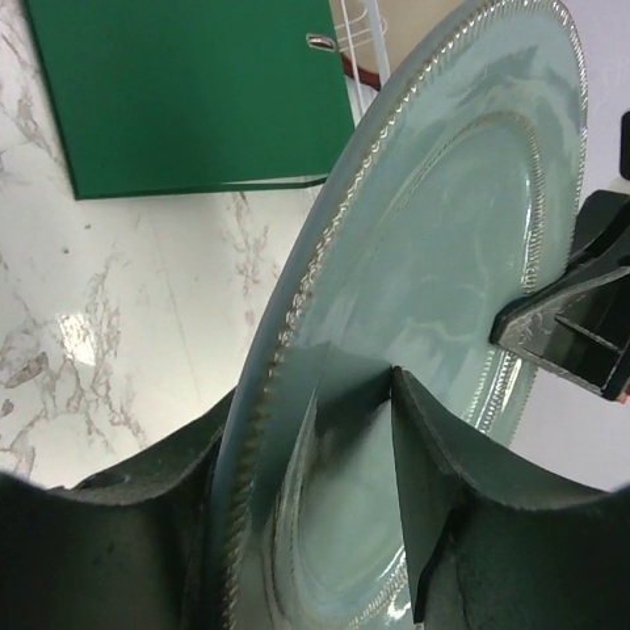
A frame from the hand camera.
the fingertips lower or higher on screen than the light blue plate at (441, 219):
lower
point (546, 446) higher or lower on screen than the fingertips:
lower
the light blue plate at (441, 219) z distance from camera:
5.6 inches
